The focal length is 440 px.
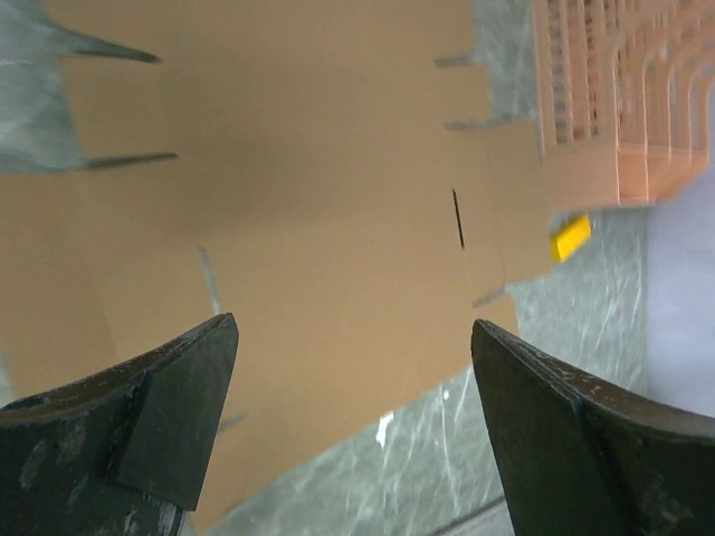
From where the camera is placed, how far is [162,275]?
279 millimetres

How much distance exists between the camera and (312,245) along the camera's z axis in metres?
0.34

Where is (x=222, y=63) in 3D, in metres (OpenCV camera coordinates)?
(-0.092, -0.143, 0.298)

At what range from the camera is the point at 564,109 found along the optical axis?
1.674 feet

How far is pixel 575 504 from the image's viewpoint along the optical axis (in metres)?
0.08

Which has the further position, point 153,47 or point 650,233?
point 650,233

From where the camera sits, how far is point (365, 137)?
0.38 metres

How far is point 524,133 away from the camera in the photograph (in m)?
0.52

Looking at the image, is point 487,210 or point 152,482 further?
point 487,210

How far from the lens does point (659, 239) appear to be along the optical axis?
2.461 ft

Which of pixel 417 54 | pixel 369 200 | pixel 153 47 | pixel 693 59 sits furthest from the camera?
pixel 693 59

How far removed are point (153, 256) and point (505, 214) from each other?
37.0 centimetres

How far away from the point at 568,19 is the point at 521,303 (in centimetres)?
33.1

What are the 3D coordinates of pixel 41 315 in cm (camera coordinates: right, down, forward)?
(-17.5, 2.5, 24.1)

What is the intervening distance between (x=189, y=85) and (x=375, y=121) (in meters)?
0.16

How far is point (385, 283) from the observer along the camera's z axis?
1.272 ft

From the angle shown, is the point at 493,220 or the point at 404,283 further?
the point at 493,220

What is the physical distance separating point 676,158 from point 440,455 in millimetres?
507

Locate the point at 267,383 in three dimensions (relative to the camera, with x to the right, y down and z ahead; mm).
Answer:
(-66, 83, 323)

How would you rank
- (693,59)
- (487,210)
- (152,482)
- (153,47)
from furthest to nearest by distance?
1. (693,59)
2. (487,210)
3. (153,47)
4. (152,482)

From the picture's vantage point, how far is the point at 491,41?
479 mm

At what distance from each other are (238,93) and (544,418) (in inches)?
11.43

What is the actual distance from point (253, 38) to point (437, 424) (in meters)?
0.37
